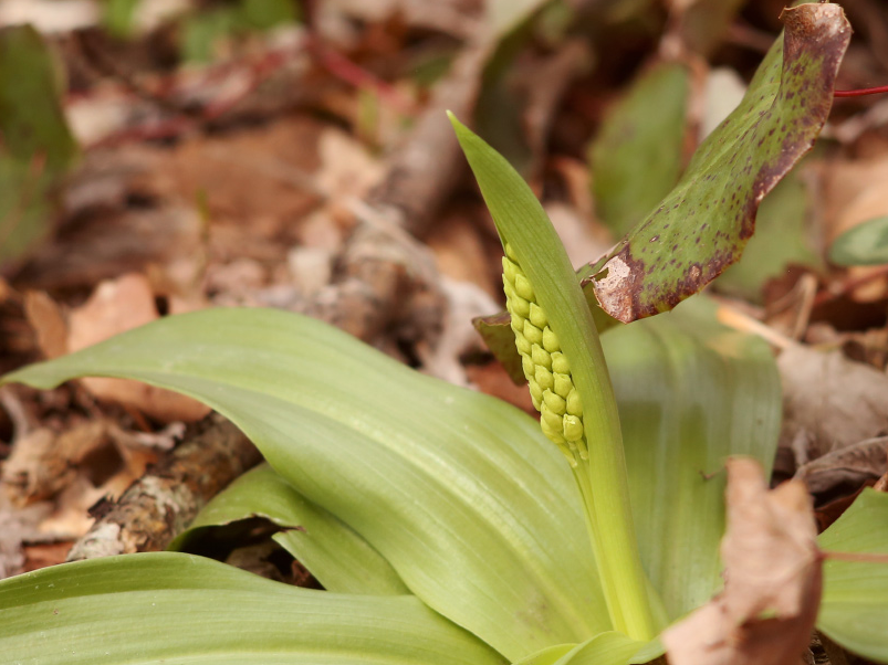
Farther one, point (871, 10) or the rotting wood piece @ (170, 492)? Point (871, 10)
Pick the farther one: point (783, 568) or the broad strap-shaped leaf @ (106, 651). The broad strap-shaped leaf @ (106, 651)
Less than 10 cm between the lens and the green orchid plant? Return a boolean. False
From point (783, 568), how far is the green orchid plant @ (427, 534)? 5.6 cm
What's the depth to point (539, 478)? 19.0 cm
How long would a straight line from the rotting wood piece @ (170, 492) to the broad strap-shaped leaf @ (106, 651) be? 4.6 cm
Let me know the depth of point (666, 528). 18.5 cm
